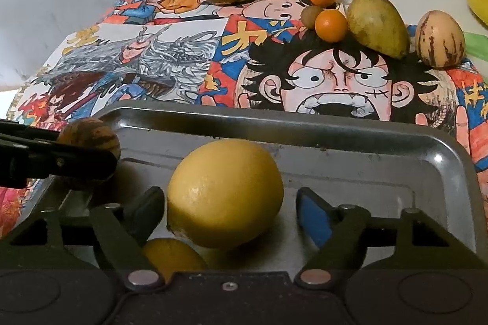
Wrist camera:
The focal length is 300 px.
- If the camera turned away from the metal tray at (384, 167) by mistake, from which edge of the view would the metal tray at (384, 167) leave, right or left? Format: JSON
- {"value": "right"}
- To set a sponge in the same half of the image as the part of the metal tray at (384, 167), should the robot put it in the left or right half? Format: JSON
- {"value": "right"}
